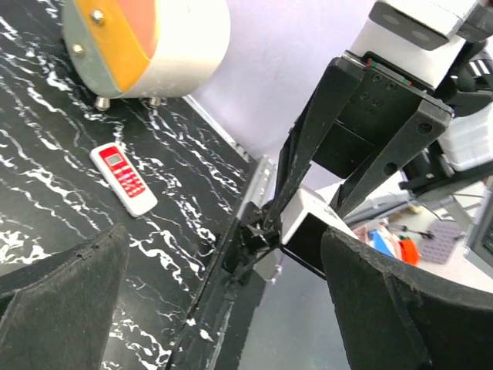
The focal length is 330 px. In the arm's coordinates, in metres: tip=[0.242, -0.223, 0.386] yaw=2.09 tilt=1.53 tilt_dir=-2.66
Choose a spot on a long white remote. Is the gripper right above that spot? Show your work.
Long white remote: pixel (133, 193)
Spot straight below the gripper: (4, 349)
Offset right in the image ≈ 0.101 m
Offset up in the image ≈ 0.253 m
Image right, in the arm's axes = (cos(yaw), sin(yaw)) = (cos(2.09), sin(2.09)) = (-0.496, 0.868)
Image up, in the arm's axes = (-sin(yaw), cos(yaw)) = (-0.868, -0.496)
Move = offset right * image right + offset up * image up = 0.101 * (-0.496, 0.868) + 0.253 * (-0.868, -0.496) = (-0.270, -0.038) m
Target = tip + move = (0.242, -0.223) + (-0.270, -0.038) = (-0.028, -0.261) m
Length of the move = sqrt((-0.270)^2 + (-0.038)^2) = 0.273 m
Lined up (within 0.02 m)? 0.273 >= 0.02, so no
